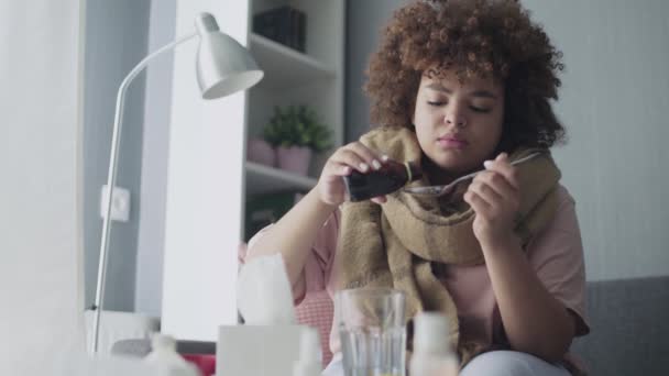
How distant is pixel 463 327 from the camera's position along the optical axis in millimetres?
1162

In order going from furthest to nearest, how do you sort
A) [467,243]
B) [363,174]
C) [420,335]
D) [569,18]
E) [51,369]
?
[569,18] > [467,243] > [363,174] > [51,369] > [420,335]

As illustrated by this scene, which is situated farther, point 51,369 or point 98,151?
point 98,151

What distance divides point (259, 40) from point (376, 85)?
0.95 m

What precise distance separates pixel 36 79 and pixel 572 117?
4.66 feet

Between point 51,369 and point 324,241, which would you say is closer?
point 51,369

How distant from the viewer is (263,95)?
2.63 m

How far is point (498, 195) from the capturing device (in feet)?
3.21

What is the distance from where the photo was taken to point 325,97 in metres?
2.58

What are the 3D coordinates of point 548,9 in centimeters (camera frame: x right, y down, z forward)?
(61, -51, 215)

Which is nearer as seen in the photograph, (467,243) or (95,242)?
(467,243)

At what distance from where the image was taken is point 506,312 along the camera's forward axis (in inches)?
42.2

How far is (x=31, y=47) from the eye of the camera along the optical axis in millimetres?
1090

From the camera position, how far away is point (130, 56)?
2416 millimetres

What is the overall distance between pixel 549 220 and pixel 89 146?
150cm

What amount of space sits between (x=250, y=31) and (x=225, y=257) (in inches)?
27.0

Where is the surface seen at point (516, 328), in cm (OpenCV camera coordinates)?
(26, 20, 108)

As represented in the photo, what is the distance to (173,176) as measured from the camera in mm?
2338

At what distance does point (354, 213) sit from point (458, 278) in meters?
0.20

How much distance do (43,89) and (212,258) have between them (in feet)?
3.92

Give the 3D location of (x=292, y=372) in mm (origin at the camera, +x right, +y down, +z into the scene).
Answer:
(-39, 170, 699)

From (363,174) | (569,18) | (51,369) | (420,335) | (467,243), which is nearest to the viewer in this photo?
(420,335)

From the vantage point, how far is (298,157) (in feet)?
7.93
